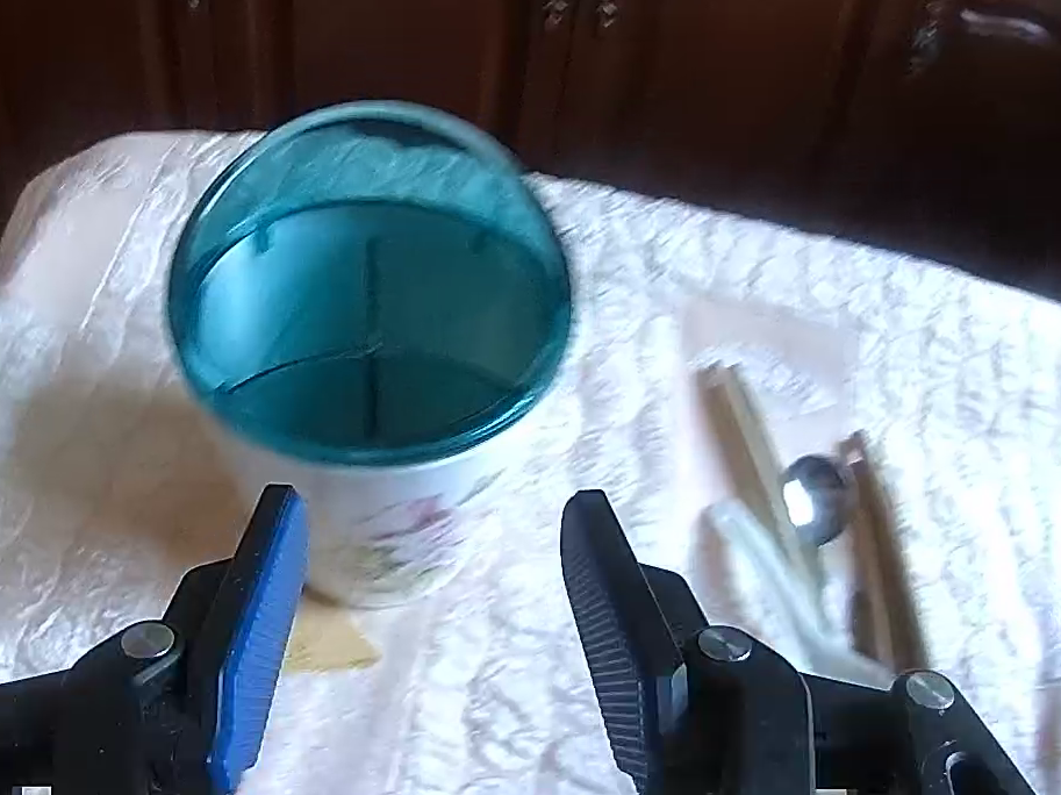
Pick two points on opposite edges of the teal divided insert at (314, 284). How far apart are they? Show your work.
Real span ≈ 11.7 cm
Endpoints: (170, 284), (568, 284)
Span in pixels = 568 - 170 = 398 px
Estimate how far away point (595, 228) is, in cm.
35.2
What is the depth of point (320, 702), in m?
0.222
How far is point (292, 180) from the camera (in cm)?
23.5
